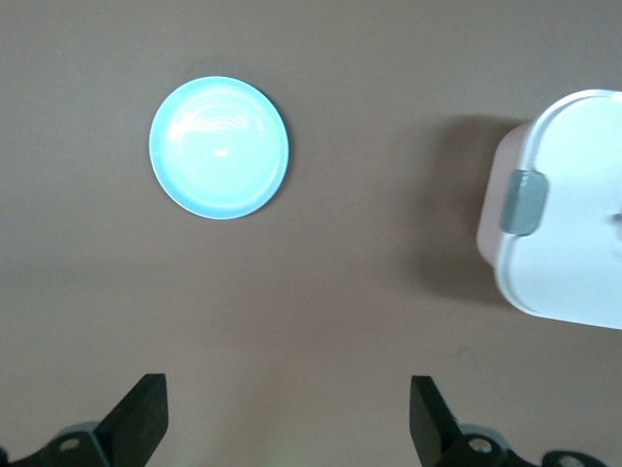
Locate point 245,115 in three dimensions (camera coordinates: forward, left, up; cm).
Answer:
(55.2, 8.7, 15.6)

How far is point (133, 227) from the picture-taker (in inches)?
23.35

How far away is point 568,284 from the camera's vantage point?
43.3 centimetres

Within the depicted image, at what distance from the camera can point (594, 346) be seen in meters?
0.610

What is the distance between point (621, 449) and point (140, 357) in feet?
2.529

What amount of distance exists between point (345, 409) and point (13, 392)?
529mm

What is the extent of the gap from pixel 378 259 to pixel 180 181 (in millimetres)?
298

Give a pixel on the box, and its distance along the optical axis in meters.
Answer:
[585,226], 0.420 meters

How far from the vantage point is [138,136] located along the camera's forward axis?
56.8 centimetres

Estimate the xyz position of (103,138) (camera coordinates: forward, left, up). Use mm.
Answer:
(570, 285, 130)

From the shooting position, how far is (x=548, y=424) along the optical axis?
2.090 ft

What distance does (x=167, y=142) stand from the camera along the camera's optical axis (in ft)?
1.830

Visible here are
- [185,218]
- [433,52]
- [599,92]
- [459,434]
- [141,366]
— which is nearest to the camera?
[459,434]

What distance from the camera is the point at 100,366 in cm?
63.8

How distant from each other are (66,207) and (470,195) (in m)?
0.570

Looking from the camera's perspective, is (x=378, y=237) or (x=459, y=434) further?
(x=378, y=237)

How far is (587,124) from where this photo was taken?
40.0cm

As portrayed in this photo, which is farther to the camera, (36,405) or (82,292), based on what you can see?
(36,405)
